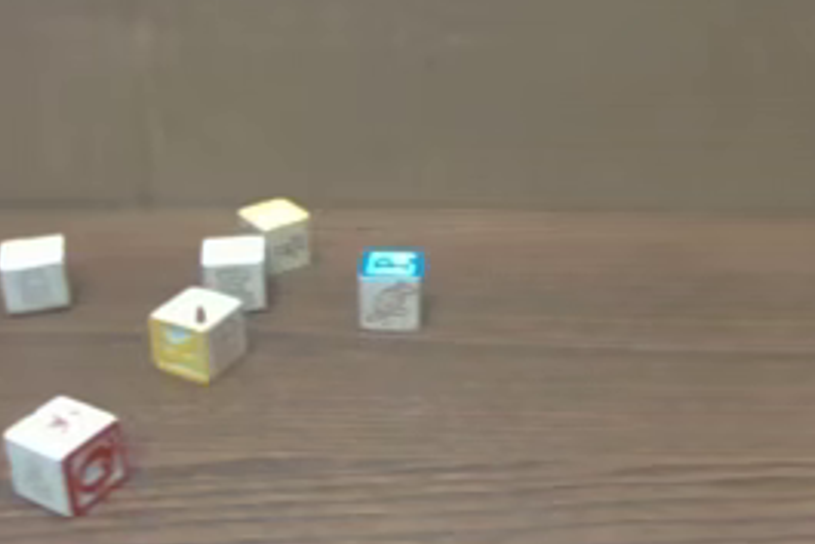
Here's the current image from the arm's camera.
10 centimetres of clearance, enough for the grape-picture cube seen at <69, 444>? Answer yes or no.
yes

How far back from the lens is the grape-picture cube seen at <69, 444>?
37 centimetres

